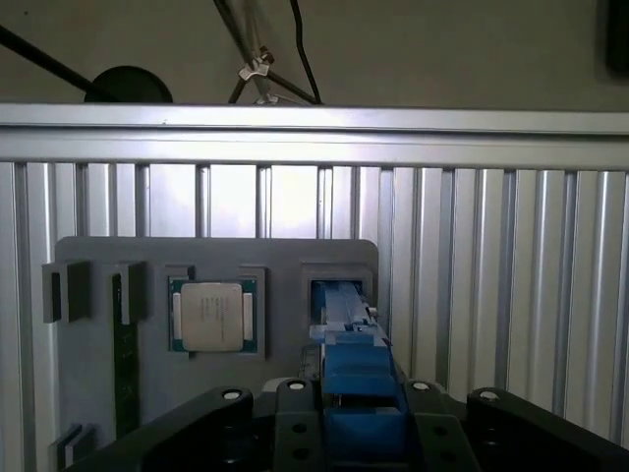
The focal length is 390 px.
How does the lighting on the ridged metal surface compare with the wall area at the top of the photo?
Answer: Brighter, with shiny reflections
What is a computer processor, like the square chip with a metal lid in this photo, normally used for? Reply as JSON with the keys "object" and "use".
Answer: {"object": "computer processor", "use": "carrying out instructions and calculations in a computer"}
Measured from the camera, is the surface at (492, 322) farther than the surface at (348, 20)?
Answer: No.
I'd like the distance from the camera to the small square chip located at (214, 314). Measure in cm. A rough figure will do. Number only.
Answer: 23
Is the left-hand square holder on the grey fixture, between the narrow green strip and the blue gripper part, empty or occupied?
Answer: It is occupied by a square chip.
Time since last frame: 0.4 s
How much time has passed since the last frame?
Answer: 0.4 seconds have passed since the last frame.
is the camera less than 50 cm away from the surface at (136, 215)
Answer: Yes.
